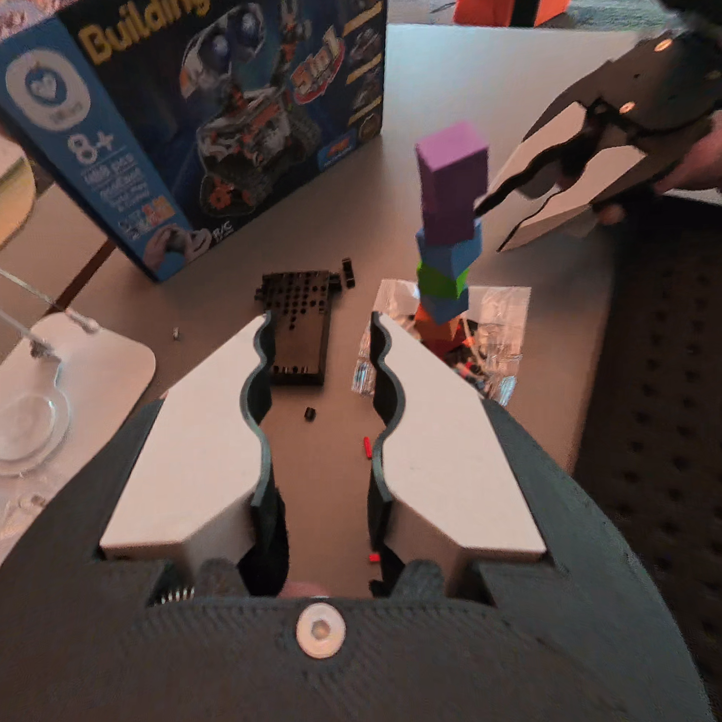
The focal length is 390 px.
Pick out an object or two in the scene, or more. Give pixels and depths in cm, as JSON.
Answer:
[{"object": "black perforated mat", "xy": [685, 397], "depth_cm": 28.6}, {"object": "black perforated block", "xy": [299, 331], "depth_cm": 33.0}, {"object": "purple cube", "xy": [453, 167], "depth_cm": 17.5}, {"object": "tower", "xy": [445, 245], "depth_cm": 21.6}, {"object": "large robot kit box", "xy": [210, 84], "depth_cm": 29.2}]

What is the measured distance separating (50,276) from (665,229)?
614 millimetres

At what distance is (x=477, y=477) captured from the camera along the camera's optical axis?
76mm

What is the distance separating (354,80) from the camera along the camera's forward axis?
1.264 ft

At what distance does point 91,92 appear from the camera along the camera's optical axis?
0.243 m

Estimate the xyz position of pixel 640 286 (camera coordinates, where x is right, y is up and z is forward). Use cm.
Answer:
(21.2, 5.9, 32.7)

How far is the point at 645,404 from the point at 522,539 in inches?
10.75

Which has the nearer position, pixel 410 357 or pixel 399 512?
pixel 399 512

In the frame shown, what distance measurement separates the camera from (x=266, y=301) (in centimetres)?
34.8

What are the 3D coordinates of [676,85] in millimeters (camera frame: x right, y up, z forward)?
(197, 176, 270)

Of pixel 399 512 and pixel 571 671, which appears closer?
pixel 571 671

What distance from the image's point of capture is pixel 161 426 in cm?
8.1

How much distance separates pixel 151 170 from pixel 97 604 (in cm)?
34.7

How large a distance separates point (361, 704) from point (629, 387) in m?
0.308

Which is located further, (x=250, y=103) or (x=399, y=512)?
(x=250, y=103)

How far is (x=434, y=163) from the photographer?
17.4 cm

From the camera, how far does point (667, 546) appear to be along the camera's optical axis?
0.249 meters

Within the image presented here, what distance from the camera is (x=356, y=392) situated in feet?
1.065
